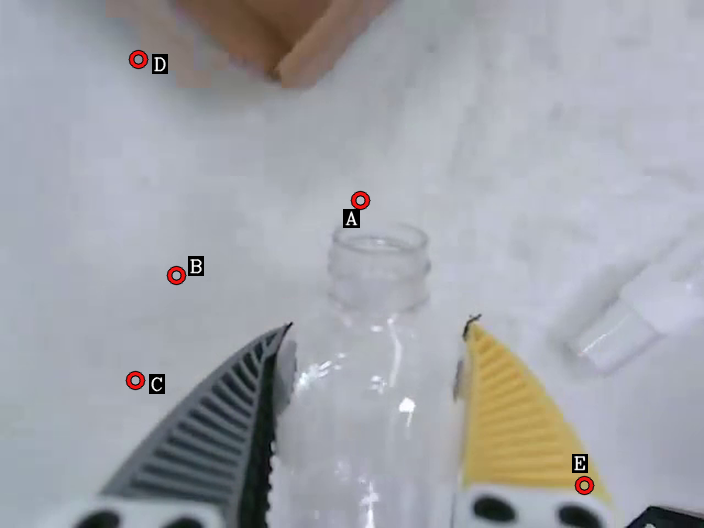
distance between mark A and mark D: 9.5 cm
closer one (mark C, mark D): Mark D
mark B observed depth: 20.4 cm
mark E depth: 8.0 cm
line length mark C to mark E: 19.6 cm
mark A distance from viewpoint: 17.4 cm
